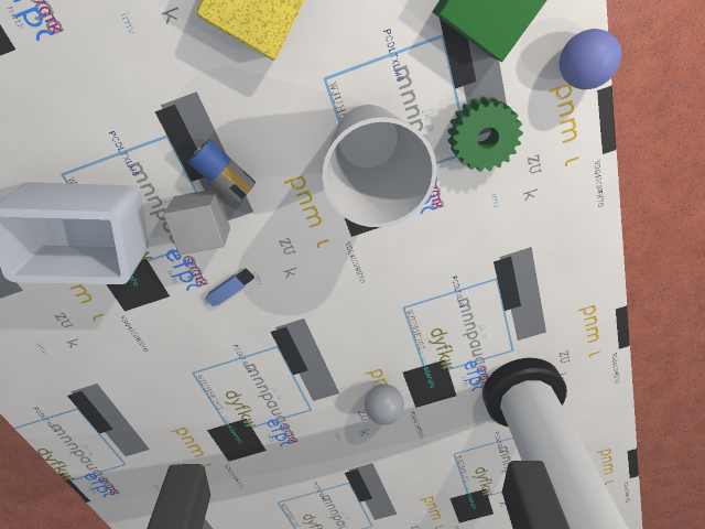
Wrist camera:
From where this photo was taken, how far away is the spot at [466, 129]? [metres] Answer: around 0.407 metres
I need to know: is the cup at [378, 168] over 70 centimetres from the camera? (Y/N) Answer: N
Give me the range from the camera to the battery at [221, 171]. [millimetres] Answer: around 407 millimetres
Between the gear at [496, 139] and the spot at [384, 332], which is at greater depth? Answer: the spot at [384, 332]
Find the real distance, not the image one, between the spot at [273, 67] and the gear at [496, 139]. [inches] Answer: around 7.4 inches
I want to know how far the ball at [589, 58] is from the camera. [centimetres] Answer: around 36.8 centimetres
